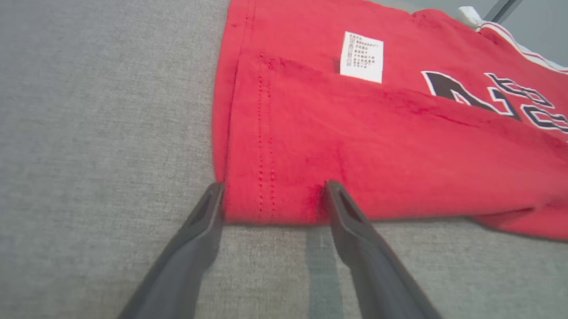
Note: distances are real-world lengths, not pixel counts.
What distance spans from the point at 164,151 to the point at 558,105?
319 millimetres

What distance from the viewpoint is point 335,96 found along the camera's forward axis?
5.59 inches

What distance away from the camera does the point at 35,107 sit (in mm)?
105

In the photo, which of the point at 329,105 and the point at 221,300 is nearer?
the point at 221,300

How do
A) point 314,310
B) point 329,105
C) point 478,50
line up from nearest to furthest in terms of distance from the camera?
point 314,310
point 329,105
point 478,50

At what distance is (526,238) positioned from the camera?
0.444ft

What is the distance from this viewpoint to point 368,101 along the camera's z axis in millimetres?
147

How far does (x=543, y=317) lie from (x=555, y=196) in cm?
6.4

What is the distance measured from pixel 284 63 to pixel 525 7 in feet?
2.728

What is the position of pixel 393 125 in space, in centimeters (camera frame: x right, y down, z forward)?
(6.0, -1.9, 14.2)

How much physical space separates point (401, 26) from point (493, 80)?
0.290 ft

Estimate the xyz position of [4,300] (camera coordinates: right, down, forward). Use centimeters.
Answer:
(-8.6, 4.4, 7.3)

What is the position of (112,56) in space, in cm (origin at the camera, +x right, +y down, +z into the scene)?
(-9.1, -5.5, 13.1)

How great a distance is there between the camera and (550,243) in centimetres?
13.8

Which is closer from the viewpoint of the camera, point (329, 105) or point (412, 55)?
point (329, 105)

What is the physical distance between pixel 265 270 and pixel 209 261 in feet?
0.080

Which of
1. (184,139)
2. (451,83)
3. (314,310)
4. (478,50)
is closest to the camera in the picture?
(314,310)

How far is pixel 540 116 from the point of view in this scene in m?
0.196

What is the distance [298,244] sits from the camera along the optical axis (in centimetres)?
10.4

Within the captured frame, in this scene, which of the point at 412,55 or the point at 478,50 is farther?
the point at 478,50

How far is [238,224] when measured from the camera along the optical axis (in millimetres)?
101

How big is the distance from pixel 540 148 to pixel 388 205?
13.7 centimetres

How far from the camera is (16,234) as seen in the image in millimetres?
82
